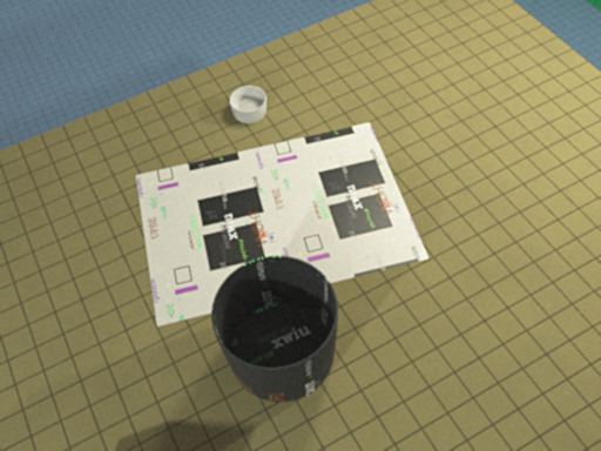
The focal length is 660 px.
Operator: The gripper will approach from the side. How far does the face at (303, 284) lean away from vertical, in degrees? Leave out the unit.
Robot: 3
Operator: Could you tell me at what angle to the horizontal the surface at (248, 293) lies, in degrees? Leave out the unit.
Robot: 87
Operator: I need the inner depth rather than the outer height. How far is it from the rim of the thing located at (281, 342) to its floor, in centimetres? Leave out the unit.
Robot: 8.4
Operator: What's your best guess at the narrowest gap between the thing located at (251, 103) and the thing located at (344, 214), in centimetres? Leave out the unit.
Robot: 4.3
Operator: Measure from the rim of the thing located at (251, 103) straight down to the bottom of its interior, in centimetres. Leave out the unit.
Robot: 1.9
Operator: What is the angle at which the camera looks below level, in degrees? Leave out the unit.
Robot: 55
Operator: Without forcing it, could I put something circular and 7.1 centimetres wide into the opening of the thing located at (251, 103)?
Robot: no
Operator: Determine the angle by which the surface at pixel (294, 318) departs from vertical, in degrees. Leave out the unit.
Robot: 90
